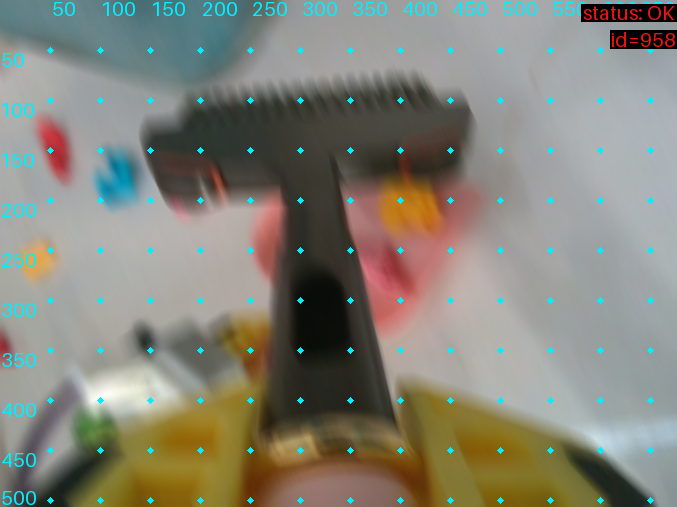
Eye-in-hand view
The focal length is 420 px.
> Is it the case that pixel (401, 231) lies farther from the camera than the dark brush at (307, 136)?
yes
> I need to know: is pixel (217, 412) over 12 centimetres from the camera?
no
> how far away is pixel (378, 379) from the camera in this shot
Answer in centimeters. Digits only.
7.8
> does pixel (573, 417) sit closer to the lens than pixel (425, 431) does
no
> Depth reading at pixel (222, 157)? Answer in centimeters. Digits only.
15.8
